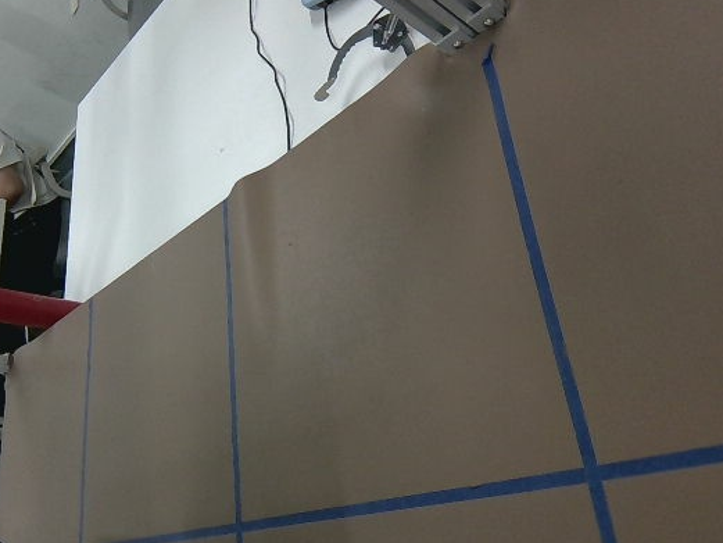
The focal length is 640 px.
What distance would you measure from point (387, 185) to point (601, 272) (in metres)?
0.233

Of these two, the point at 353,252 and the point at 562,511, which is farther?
the point at 353,252

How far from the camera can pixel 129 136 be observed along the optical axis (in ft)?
4.463

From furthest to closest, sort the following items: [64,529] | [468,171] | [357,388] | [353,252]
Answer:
[64,529] > [353,252] > [357,388] > [468,171]

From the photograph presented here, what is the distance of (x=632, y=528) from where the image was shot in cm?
40.4

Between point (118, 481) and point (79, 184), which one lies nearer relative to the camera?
point (118, 481)

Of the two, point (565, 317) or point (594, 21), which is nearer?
point (565, 317)

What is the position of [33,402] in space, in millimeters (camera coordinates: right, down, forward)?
(-609, 243, 1167)

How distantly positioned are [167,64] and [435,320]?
3.276 ft

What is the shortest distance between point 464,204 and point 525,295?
101 mm

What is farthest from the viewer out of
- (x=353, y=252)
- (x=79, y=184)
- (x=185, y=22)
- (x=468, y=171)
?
(x=79, y=184)

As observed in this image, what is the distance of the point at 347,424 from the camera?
0.592 m

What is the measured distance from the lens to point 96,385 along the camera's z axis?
39.06 inches

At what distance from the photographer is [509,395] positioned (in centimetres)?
48.2

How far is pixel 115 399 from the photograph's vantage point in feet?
3.070

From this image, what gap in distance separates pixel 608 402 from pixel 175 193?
35.82 inches

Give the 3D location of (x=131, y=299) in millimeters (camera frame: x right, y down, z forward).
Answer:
(-351, 42, 963)

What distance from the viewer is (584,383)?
1.454 ft

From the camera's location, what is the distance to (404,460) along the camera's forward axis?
53.8 centimetres

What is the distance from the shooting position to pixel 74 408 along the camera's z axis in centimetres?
103.5

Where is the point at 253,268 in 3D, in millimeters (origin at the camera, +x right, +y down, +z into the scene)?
(-127, -3, 749)

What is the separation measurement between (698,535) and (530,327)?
6.59 inches

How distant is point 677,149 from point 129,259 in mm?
1043
